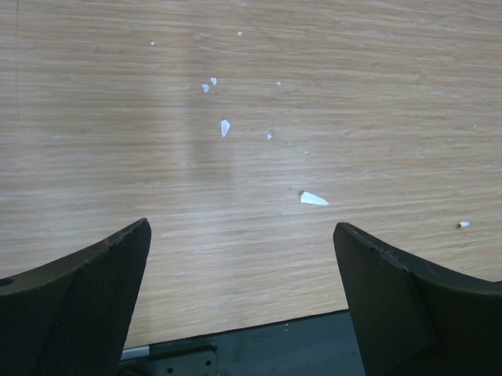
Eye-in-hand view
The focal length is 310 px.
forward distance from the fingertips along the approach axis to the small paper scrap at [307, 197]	12.8 cm
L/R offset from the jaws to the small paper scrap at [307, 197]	Right by 6.6 cm
